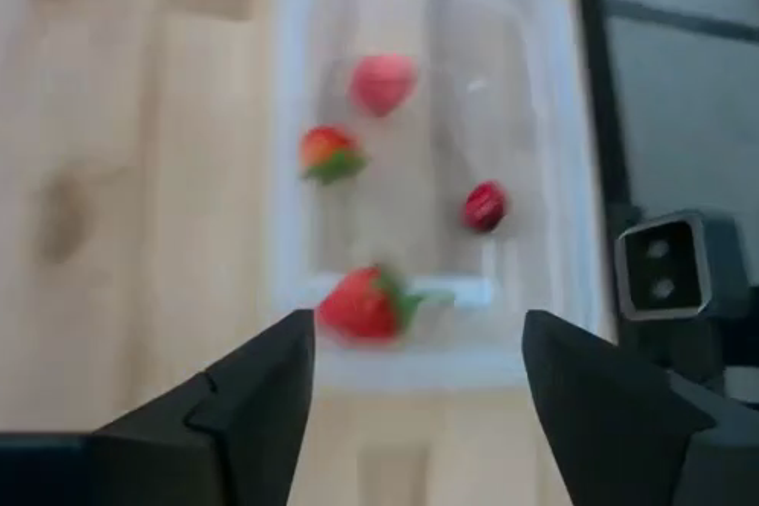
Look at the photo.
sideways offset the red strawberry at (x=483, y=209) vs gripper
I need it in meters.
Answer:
0.035 m to the right
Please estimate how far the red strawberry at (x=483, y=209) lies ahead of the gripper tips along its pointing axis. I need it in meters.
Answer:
0.121 m
